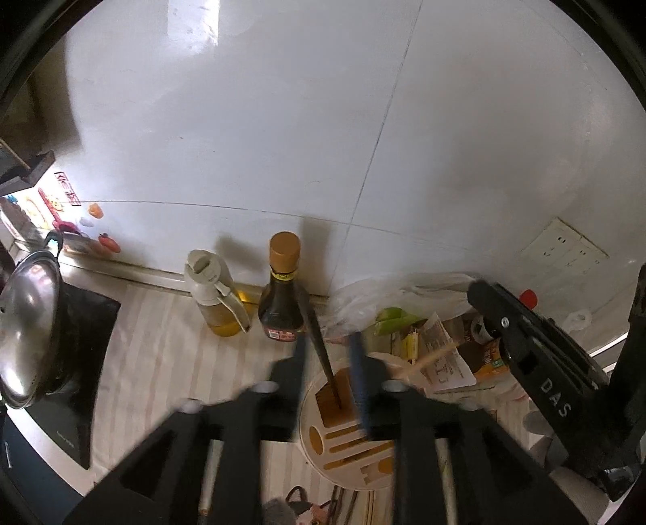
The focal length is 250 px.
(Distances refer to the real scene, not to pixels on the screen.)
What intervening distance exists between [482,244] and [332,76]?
26.3 centimetres

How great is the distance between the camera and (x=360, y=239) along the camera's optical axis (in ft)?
0.97

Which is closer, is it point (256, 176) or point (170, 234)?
point (256, 176)

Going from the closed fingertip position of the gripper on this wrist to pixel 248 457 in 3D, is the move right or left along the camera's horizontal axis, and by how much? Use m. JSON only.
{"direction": "left", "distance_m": 0.019}

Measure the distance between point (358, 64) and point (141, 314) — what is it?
51.9cm

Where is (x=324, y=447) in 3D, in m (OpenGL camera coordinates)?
(-0.001, -0.152, -0.179)

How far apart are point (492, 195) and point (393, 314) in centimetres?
20.4

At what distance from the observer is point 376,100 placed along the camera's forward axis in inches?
6.01

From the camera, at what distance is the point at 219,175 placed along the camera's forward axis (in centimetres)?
22.4

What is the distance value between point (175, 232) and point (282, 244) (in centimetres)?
19.0

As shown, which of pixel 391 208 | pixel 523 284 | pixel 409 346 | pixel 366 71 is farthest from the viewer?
pixel 523 284

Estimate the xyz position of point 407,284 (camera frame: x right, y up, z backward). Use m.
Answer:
(0.123, -0.016, -0.358)

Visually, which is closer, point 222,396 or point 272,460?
point 272,460

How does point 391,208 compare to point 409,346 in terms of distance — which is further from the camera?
point 409,346

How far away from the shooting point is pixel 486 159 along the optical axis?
0.18 m

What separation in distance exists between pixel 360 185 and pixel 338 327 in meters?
0.25

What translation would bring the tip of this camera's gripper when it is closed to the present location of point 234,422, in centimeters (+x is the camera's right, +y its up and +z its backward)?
(-2.6, -0.8, 7.1)

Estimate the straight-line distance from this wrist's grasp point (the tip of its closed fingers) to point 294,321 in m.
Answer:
0.22

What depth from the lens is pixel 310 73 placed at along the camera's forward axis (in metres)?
0.14

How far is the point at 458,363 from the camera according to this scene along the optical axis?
263 millimetres

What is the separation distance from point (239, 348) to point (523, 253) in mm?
480

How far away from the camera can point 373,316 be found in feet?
1.15

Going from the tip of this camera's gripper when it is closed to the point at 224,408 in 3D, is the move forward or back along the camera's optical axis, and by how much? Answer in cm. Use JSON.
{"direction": "back", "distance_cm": 6.4}

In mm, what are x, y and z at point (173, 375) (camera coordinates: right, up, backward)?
(-266, -176, -347)

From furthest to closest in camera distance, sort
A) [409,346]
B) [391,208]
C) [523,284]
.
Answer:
[523,284] → [409,346] → [391,208]

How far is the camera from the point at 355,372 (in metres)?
0.09

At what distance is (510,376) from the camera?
0.33 meters
